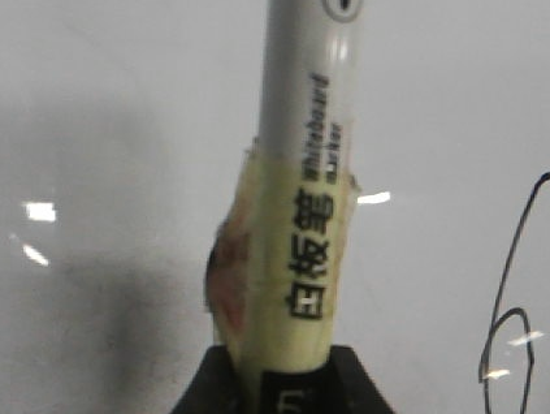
Query: Estimate the distance from the camera to the point at column 139, row 392.
[a] 86 millimeters [b] 159 millimeters [c] 46 millimeters
Result: b
Query: Would you say the point at column 69, row 223 lies more than 320 millimeters from where the camera is?
[a] Yes [b] No
Result: b
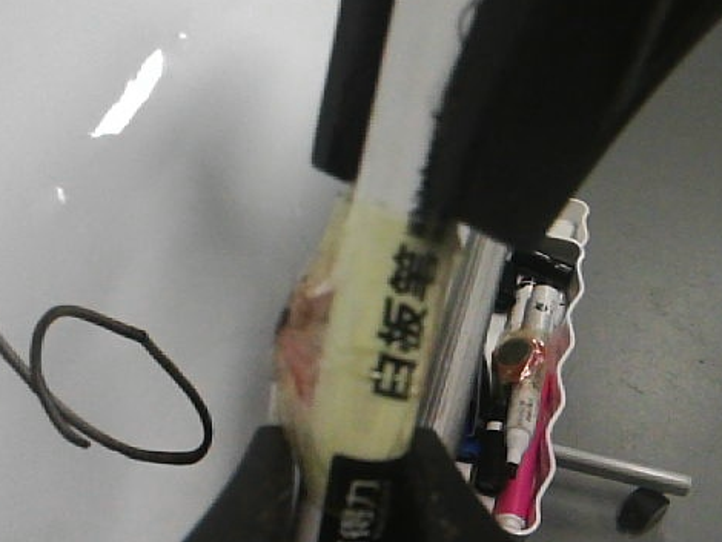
Query: Estimate the distance from the camera to the point at column 521, row 142.
[a] 19 millimeters [b] 56 millimeters [c] 33 millimeters [d] 97 millimeters
Result: d
Query: Would you say the point at column 372, row 234 lies more than 70 millimeters from where the camera is?
[a] Yes [b] No
Result: a
